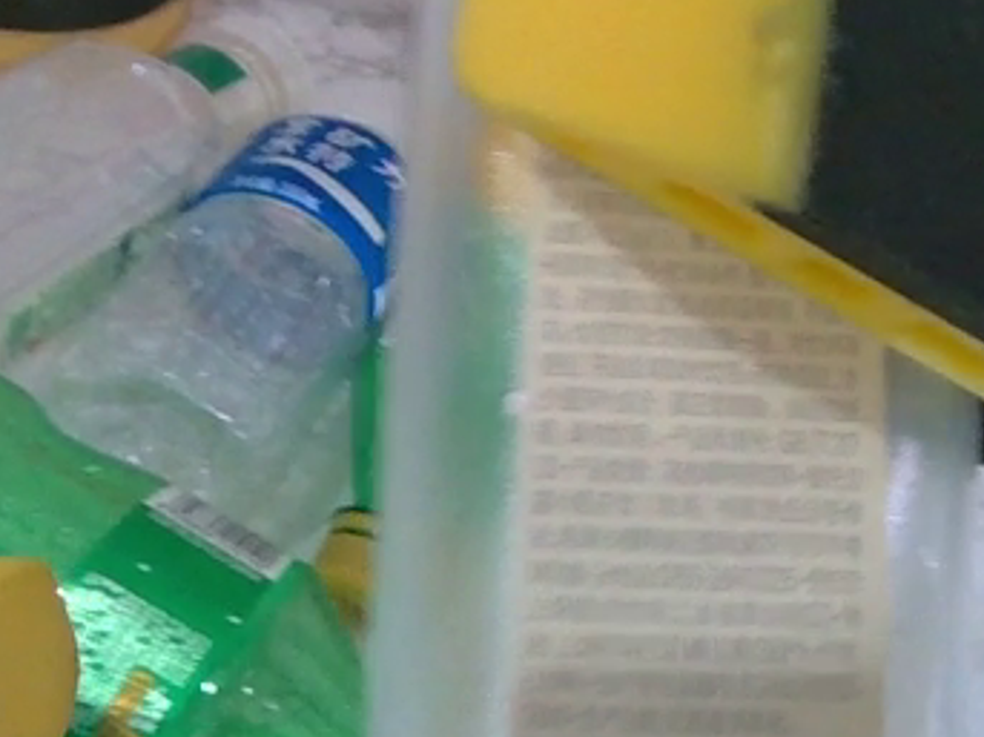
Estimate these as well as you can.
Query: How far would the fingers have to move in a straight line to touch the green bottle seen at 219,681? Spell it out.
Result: Fifteen centimetres
